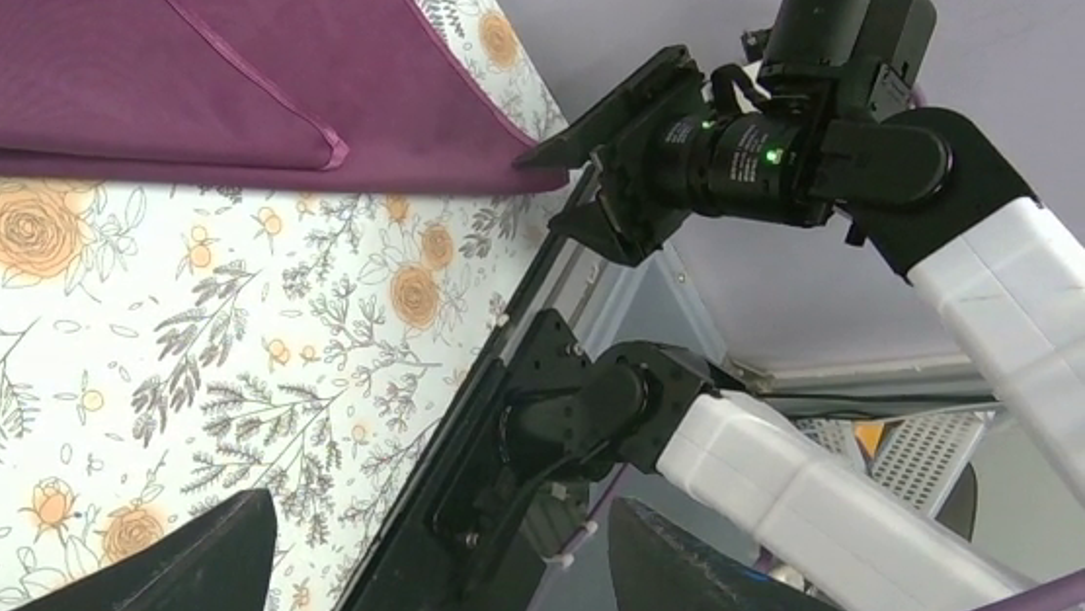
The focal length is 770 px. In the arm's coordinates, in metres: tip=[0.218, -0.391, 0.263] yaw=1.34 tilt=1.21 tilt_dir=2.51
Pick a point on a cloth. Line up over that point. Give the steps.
Cloth: at (215, 63)
Where the gripper would land: (29, 524)
Gap right in the picture ≈ 0.062 m
Gap up in the picture ≈ 0.229 m
Picture right, in the arm's axes = (cos(yaw), sin(yaw)) = (cos(1.34), sin(1.34)) = (0.229, 0.973)
Picture up, in the arm's axes = (-sin(yaw), cos(yaw)) = (-0.973, 0.229)
Move = gap right · picture right + gap up · picture up = 0.062 · (0.229, 0.973) + 0.229 · (-0.973, 0.229) = (-0.209, 0.113) m
Goal = tip + move = (0.218, -0.391) + (-0.209, 0.113) = (0.009, -0.278) m
Distance to move = √((-0.209)² + 0.113²) = 0.238 m
Lined up to begin with (within 0.02 m)? 0.238 ≥ 0.02, so no
